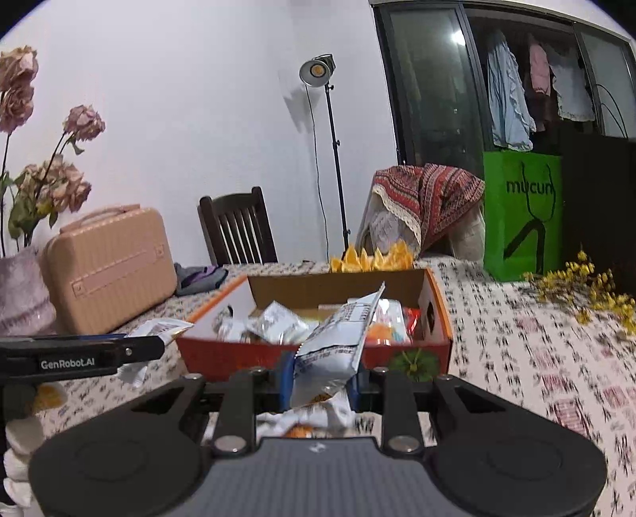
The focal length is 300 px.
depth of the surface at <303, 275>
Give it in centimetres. approx. 51.6 centimetres
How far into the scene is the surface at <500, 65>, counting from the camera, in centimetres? approx. 161.2 centimetres
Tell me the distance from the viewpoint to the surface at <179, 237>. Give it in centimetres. approx. 89.8 centimetres
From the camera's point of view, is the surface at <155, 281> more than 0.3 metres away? yes
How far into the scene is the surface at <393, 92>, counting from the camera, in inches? approx. 64.8 inches
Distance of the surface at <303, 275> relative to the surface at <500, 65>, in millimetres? approx. 2677 millimetres
